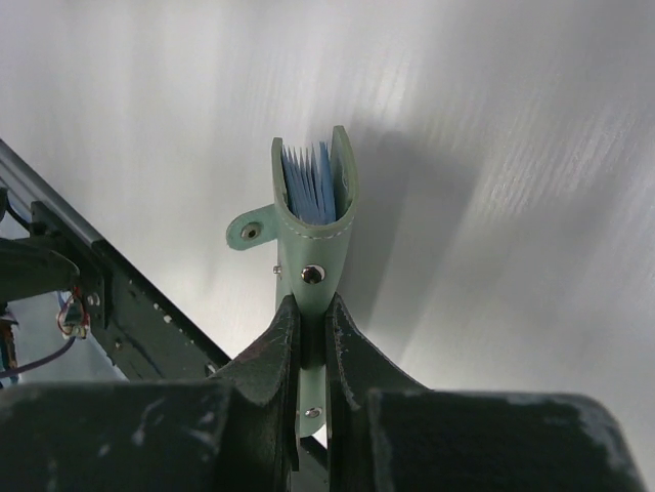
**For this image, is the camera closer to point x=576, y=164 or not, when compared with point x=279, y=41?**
yes

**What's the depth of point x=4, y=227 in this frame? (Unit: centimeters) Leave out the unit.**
59.3

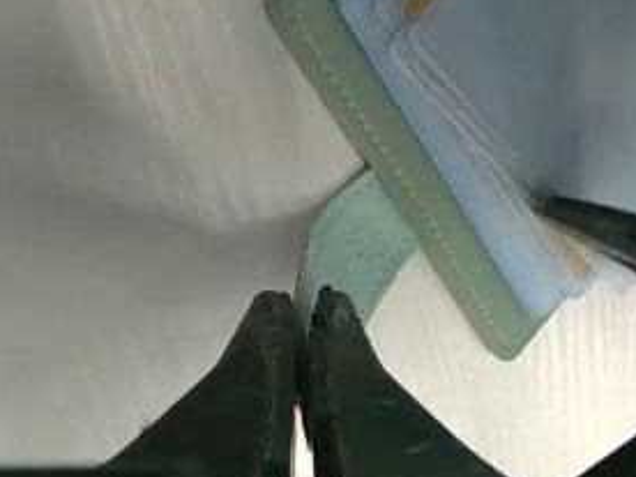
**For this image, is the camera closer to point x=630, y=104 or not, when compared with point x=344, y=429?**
no

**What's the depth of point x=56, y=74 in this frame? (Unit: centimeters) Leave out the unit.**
13.6

